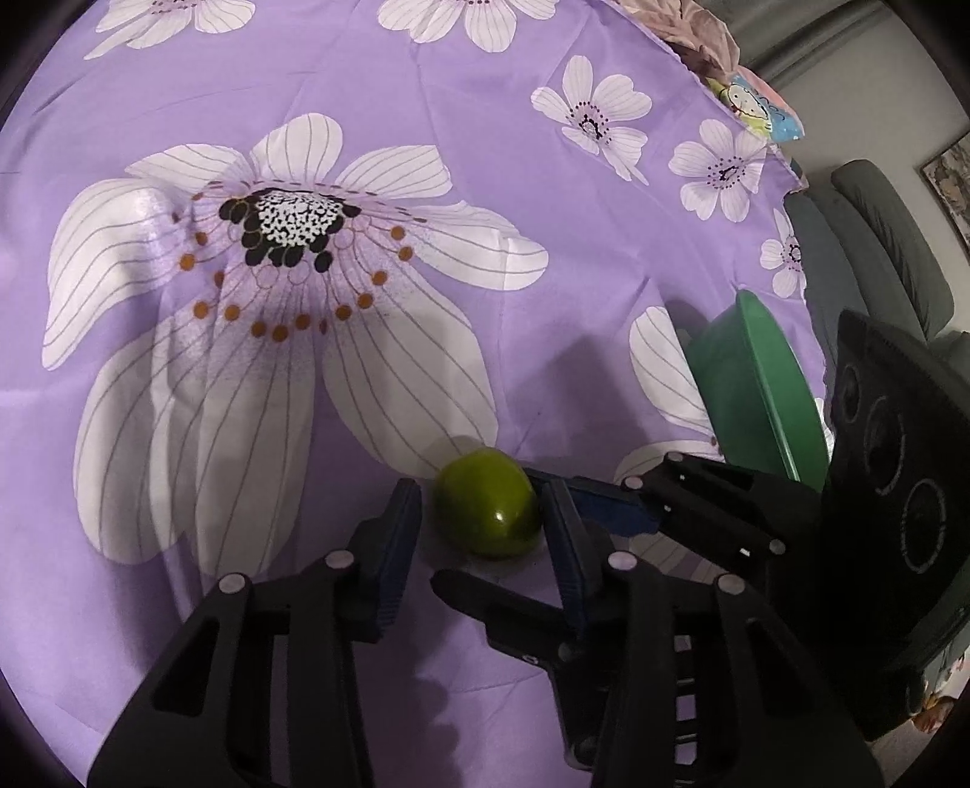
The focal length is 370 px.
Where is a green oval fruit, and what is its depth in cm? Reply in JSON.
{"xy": [487, 511], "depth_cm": 10.9}
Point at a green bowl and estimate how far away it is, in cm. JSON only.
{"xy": [756, 388], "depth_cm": 17.3}
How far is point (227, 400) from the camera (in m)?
0.101
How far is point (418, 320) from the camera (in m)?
0.148
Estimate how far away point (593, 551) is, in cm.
8.3
